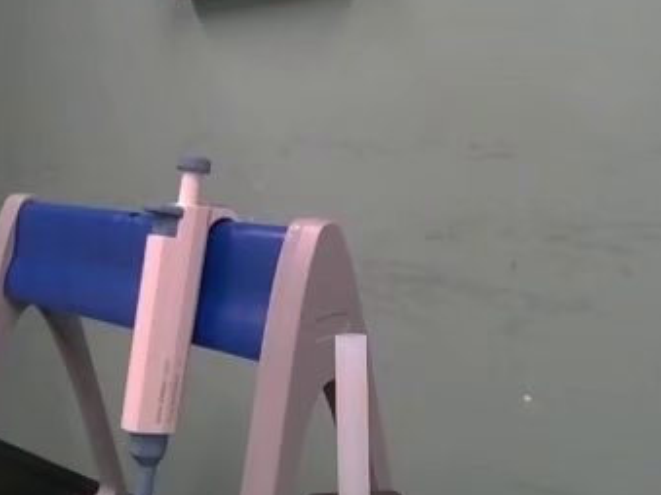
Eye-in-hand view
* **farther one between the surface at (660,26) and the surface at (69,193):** surface at (69,193)
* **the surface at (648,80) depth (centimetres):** 63.5
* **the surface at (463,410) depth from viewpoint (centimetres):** 77.5
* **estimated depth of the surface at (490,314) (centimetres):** 74.4
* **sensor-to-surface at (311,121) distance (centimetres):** 83.4
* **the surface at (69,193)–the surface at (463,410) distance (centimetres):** 65.1
